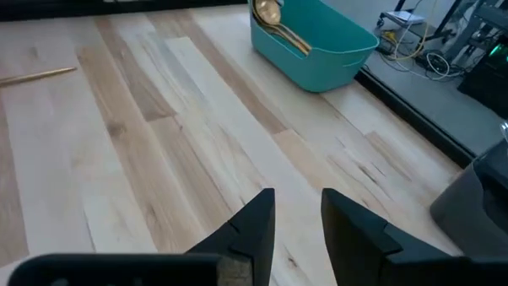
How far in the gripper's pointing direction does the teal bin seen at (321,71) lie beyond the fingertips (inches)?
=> 12.8in
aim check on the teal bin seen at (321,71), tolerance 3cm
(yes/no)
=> No
